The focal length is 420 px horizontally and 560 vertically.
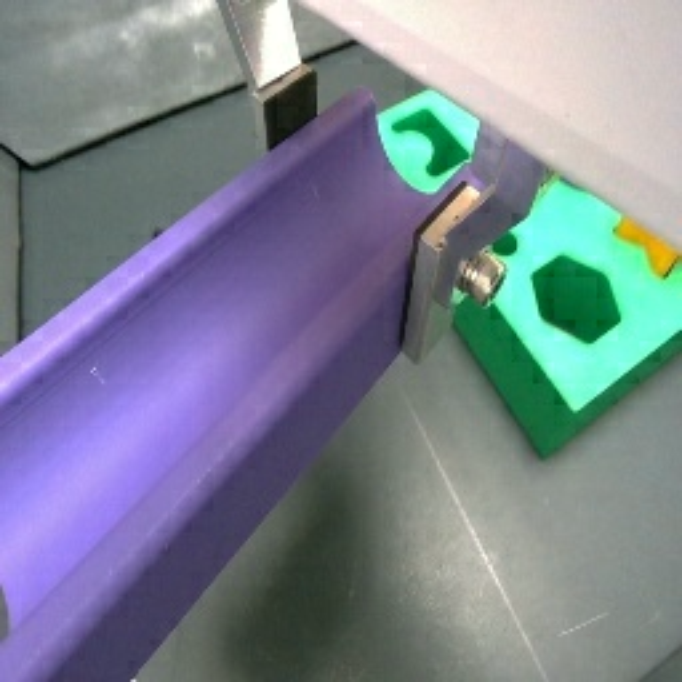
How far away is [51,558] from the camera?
102mm

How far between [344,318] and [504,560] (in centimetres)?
18.5

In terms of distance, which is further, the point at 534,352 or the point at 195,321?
the point at 534,352

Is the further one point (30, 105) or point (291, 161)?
point (30, 105)

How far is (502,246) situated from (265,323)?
216 millimetres

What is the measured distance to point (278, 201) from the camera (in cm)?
14.6

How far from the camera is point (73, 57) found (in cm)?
41.9

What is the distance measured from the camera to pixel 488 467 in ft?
0.85

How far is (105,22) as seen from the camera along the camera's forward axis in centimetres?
42.4

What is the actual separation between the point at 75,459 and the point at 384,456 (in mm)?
190

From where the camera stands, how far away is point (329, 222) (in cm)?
15.4

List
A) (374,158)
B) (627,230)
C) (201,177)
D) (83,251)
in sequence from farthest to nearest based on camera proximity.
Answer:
(201,177) → (83,251) → (627,230) → (374,158)

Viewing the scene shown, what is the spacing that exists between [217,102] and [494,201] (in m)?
0.42

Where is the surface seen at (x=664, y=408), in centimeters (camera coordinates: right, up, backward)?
(21.7, -3.3, -26.9)

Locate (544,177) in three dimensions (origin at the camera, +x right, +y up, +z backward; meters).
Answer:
(0.049, 0.028, -0.095)

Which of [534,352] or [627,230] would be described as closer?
[534,352]

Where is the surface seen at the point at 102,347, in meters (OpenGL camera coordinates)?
(-0.067, -0.001, -0.120)

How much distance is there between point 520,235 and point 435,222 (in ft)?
0.62

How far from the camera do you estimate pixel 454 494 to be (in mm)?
255

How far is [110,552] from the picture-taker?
3.37 inches

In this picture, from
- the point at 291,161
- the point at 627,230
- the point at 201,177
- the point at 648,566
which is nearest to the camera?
the point at 291,161

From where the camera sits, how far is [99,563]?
0.09m

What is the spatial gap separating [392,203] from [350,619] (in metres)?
0.17
